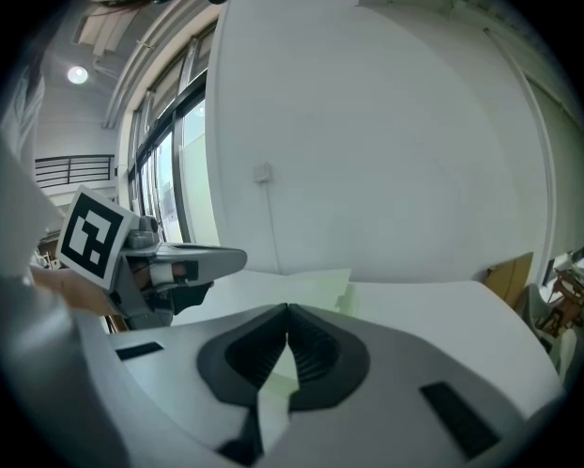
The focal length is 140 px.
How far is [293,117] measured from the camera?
53.2 cm

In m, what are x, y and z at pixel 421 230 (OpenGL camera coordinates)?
(0.508, 0.012, -0.444)

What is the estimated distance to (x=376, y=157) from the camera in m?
0.458

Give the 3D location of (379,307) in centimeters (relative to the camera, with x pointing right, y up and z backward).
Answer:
(25.8, -21.7, -35.0)

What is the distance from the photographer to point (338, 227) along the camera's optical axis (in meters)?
0.564

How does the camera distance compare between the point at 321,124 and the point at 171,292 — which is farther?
the point at 321,124

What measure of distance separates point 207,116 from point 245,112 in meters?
0.308

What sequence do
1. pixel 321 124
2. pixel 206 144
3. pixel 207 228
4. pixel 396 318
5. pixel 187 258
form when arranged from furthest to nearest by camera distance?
pixel 207 228 → pixel 206 144 → pixel 321 124 → pixel 396 318 → pixel 187 258

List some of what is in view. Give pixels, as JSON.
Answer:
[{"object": "folder", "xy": [302, 279]}]

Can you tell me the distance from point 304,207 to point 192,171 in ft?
4.686

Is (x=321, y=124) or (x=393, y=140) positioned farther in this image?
(x=321, y=124)

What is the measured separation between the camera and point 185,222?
1.410m

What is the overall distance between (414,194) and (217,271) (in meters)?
0.653

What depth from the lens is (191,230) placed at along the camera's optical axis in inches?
56.49

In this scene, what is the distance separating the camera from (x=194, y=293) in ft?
0.524

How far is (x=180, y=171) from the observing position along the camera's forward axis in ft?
4.330

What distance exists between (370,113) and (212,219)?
4.664 ft

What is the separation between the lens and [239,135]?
64.1 centimetres
